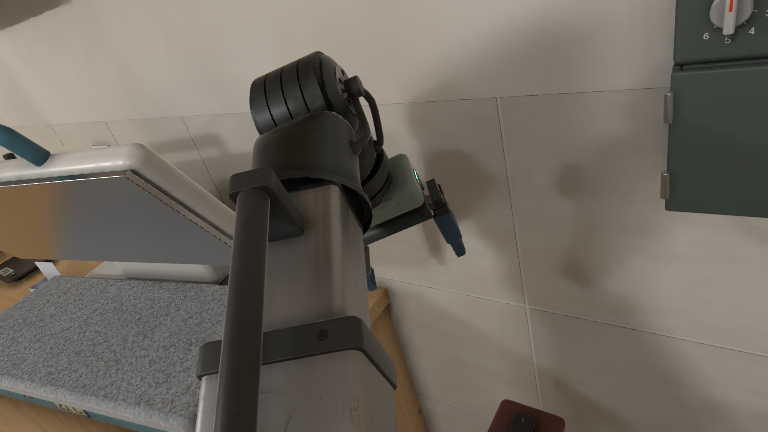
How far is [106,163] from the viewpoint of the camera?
485 mm

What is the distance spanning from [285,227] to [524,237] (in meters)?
0.405

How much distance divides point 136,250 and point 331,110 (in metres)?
0.513

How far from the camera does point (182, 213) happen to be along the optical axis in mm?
530

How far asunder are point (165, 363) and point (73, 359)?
175 millimetres

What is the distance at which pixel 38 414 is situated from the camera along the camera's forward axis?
737 millimetres

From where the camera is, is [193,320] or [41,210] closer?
[41,210]

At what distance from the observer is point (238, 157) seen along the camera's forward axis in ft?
2.683

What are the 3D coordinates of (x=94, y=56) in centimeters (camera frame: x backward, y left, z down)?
(-89.5, 55.5, -30.6)

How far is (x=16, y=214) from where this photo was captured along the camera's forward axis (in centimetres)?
64.9

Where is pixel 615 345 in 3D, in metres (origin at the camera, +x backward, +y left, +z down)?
(-0.594, -0.295, 0.165)

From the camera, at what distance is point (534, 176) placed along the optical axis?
0.524 meters

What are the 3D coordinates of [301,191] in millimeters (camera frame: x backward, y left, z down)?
(-267, 47, -14)

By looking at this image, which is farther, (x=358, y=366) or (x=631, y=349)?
(x=631, y=349)

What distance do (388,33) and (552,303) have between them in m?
0.396

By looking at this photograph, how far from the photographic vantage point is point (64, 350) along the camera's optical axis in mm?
710

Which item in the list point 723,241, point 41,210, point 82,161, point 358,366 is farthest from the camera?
point 41,210

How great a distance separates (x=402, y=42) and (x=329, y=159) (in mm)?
295

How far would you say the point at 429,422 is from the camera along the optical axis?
970mm

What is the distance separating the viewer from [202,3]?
2.164 feet

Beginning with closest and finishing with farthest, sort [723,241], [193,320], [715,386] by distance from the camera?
1. [723,241]
2. [715,386]
3. [193,320]

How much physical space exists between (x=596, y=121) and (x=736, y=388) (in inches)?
14.09

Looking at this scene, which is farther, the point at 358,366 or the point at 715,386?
the point at 715,386
